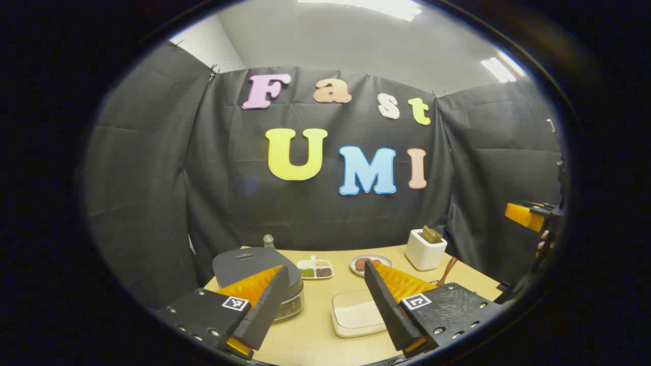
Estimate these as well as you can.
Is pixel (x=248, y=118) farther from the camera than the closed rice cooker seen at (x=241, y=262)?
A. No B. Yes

B

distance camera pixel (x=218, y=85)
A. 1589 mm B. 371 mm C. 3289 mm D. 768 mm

D

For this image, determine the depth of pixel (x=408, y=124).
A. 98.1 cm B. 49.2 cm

A

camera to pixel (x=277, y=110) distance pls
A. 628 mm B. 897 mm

B

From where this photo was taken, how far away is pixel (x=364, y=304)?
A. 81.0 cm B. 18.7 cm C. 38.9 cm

C

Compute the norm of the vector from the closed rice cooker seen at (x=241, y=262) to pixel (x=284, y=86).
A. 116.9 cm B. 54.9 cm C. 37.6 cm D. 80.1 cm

A

